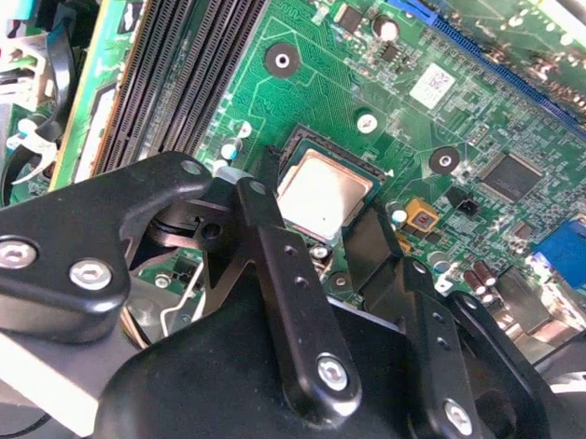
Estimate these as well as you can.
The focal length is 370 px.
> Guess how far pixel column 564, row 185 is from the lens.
The depth of pixel column 564, row 185 is 0.155 m.
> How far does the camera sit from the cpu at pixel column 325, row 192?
The cpu at pixel column 325, row 192 appears at a camera distance of 0.149 m.
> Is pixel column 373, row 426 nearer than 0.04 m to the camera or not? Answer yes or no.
No.
